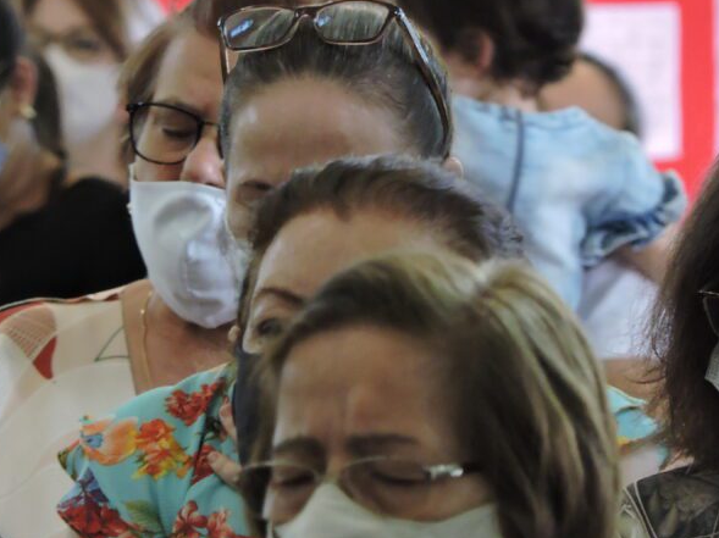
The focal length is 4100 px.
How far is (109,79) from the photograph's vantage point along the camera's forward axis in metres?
10.1

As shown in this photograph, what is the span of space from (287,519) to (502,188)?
11.9ft

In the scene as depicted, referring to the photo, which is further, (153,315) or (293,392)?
(153,315)

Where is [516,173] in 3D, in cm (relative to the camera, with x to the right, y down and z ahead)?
(28, -17, 723)

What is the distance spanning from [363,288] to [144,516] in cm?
122

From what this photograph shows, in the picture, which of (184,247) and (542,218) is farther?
(542,218)

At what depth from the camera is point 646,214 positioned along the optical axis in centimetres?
757

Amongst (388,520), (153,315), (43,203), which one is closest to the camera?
(388,520)

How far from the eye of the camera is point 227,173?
5.06m

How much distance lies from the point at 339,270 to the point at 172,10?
2727 millimetres

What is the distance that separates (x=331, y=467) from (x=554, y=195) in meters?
3.71

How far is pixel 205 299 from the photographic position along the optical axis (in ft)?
18.9

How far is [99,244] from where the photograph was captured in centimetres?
800

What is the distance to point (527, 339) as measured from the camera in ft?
11.8

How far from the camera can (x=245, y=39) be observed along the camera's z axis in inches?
204

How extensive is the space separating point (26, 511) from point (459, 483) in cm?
213

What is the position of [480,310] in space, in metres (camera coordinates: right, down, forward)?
(0.11, 0.04, 3.61)

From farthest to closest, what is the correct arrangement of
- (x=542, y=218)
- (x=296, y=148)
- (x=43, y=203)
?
(x=43, y=203), (x=542, y=218), (x=296, y=148)

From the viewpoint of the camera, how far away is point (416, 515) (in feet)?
11.6

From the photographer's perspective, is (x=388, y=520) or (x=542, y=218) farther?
(x=542, y=218)

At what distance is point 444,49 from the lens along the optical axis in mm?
7644

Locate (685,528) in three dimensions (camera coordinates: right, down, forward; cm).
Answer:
(42, 34, 531)

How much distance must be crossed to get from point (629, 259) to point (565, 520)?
3.96 metres
